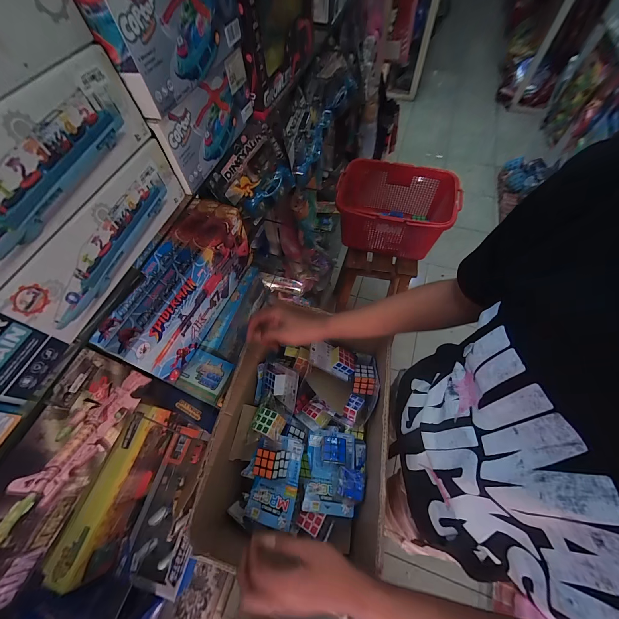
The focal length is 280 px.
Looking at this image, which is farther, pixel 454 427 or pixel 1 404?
pixel 454 427

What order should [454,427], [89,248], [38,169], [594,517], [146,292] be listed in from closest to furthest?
1. [594,517]
2. [38,169]
3. [89,248]
4. [454,427]
5. [146,292]

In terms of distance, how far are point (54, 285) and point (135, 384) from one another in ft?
1.442

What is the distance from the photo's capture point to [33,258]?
0.776 feet

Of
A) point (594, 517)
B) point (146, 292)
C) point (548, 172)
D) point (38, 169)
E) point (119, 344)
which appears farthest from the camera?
point (548, 172)

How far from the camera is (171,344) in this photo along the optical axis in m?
0.611

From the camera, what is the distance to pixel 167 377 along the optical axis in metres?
0.642

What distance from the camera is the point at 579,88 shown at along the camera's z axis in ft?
4.613

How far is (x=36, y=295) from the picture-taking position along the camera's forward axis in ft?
0.797

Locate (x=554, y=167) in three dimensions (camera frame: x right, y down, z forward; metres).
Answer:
(1.515, -0.881, 1.715)

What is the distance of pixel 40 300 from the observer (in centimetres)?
24.7

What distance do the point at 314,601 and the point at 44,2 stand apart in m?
0.657

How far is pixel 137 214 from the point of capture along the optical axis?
1.046 feet

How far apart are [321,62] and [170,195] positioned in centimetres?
84.5

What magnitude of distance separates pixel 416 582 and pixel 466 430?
1164 mm

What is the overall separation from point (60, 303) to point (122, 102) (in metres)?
0.208

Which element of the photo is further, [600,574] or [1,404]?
[1,404]

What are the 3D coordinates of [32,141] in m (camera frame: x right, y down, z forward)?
(-0.218, -0.132, 0.218)

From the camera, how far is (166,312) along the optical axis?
0.561 m

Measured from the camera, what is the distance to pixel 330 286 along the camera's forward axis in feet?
5.644

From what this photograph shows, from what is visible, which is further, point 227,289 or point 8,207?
point 227,289

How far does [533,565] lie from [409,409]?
0.712 ft

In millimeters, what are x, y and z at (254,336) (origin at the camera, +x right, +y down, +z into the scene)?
(-107, 52, 534)
